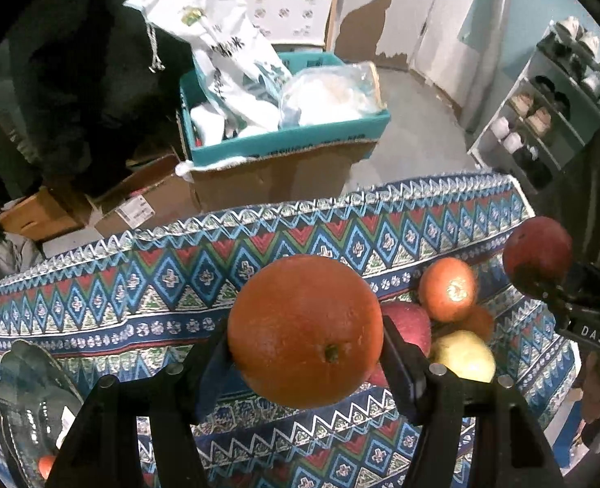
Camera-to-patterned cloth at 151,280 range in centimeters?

18.3

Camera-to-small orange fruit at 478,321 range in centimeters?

19.6

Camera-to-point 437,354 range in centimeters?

17.4

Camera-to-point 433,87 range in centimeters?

124.4

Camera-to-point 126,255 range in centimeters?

20.4

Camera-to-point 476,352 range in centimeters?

16.1

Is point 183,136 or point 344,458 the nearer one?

point 344,458

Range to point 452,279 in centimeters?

19.8

